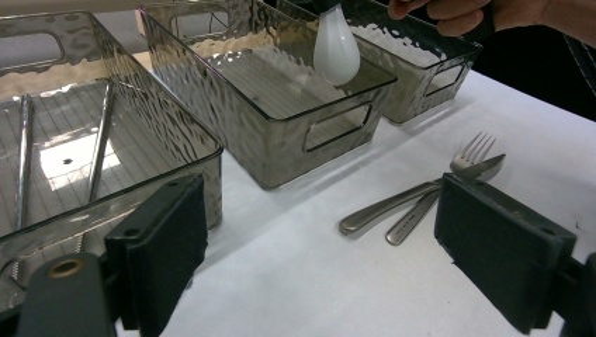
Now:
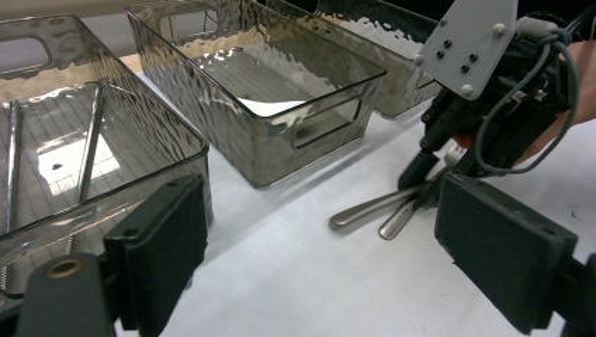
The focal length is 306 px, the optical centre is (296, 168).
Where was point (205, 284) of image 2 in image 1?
[213, 284]
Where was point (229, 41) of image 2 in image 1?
[239, 42]
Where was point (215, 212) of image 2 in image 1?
[225, 213]
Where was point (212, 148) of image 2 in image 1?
[224, 149]
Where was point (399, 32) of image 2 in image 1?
[407, 40]
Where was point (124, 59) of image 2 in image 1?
[137, 57]
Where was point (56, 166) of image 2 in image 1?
[67, 161]
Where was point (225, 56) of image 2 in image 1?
[234, 58]
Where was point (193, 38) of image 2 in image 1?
[203, 38]
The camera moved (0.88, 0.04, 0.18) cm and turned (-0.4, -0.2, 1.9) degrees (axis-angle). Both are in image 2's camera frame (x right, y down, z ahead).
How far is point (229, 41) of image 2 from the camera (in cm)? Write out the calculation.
Same point in image 1: (239, 42)
Lens distortion: small
Corrected for the turn = (239, 42) rotated by (0.4, 0.2, -1.9) degrees = (236, 42)
Shift in x = 236 - 229 = 7 px, too small to triangulate
Depth: about 45.1 cm
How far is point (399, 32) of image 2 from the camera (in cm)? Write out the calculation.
Same point in image 1: (407, 40)
Lens distortion: small
Corrected for the turn = (407, 40) rotated by (0.4, 0.2, -1.9) degrees = (404, 34)
Shift in x = 404 - 399 = 5 px, too small to triangulate
Depth: about 47.3 cm
